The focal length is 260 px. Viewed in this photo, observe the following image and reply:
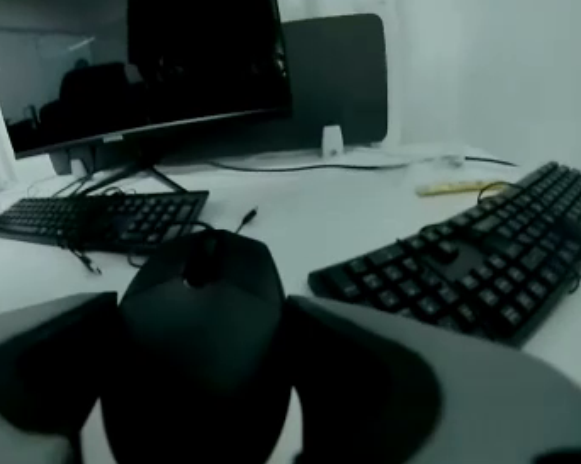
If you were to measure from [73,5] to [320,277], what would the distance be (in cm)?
53.6

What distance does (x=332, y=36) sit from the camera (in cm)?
38.2

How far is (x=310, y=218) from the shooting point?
32.6cm

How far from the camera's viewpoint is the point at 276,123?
18.44 inches

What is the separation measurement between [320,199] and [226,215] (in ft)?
0.427

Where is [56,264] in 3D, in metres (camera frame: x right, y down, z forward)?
(-0.277, 0.056, 0.236)

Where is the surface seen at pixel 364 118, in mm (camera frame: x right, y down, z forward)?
(151, -210, 476)

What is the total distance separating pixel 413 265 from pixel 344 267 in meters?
0.054

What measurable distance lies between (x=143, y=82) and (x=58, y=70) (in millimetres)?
188

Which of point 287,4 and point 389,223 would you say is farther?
point 287,4

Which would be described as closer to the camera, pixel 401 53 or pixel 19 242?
pixel 19 242

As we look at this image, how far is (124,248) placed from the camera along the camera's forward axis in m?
0.250

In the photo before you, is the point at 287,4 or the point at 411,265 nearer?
the point at 411,265

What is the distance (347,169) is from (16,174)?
1.034 metres

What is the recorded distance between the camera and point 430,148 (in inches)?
20.10

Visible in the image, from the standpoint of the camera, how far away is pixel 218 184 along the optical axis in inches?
16.39

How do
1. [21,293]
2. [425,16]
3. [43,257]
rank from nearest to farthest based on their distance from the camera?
1. [21,293]
2. [43,257]
3. [425,16]

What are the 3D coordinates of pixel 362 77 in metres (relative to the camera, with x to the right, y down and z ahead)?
(0.147, -0.271, 0.430)

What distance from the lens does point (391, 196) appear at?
36.1 cm

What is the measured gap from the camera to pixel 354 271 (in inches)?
8.37

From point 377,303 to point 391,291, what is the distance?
15mm

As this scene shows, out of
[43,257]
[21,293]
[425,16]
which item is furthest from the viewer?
[425,16]

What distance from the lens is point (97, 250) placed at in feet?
0.856
